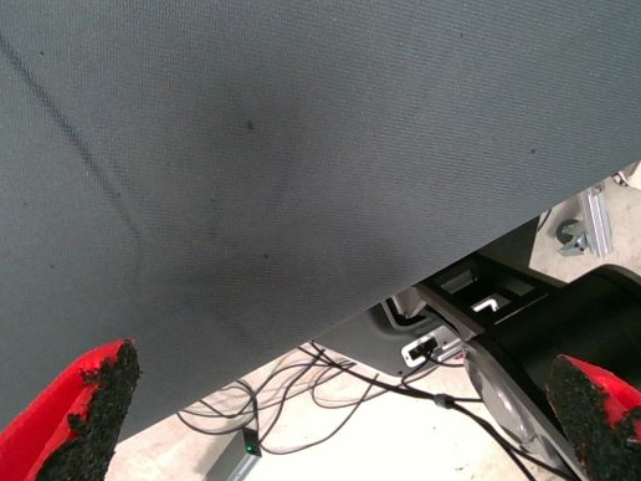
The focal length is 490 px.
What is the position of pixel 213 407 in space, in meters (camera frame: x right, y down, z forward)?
(-0.286, 0.444, 1.264)

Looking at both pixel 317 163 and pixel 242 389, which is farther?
pixel 242 389

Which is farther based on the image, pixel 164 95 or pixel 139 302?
pixel 139 302

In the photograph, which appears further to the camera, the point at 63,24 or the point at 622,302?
the point at 622,302

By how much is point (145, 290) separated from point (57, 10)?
0.088 m

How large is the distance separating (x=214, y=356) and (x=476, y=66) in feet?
0.458

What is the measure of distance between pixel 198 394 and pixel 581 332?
40.0cm

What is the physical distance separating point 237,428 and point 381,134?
4.256 ft

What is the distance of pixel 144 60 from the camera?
13.8 cm

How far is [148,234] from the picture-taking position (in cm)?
15.8

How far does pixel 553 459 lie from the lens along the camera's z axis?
1.382 feet

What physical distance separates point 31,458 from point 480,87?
16.4 centimetres

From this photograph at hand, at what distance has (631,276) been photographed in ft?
1.572

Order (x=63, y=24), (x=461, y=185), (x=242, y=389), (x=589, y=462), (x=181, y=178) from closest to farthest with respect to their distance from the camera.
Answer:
(x=589, y=462) < (x=63, y=24) < (x=181, y=178) < (x=461, y=185) < (x=242, y=389)

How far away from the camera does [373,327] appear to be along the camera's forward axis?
35.66 inches

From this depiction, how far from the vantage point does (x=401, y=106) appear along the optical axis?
164mm

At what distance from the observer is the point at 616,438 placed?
7.9 centimetres

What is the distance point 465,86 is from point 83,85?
0.399 feet

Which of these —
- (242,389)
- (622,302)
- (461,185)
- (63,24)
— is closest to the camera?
(63,24)

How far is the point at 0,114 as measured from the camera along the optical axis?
133 mm

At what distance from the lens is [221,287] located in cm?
17.2

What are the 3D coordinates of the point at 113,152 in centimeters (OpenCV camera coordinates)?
(-6.3, -2.7, 14.5)

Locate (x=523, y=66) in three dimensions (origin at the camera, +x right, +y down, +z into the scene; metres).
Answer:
(0.070, -0.060, 0.171)
